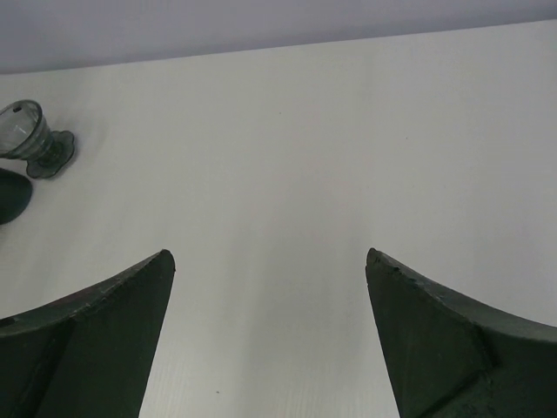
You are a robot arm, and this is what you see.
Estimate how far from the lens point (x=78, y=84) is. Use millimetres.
About 643 millimetres.
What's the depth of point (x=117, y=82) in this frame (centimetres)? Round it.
The camera is 62 centimetres from point (x=117, y=82).
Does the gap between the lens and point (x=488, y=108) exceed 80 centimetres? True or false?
False
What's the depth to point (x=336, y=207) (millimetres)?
Roughly 406 millimetres from the viewpoint.
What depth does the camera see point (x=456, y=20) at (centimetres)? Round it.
Maybe 46 centimetres.
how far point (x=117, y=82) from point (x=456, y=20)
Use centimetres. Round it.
My estimate is 56 centimetres.
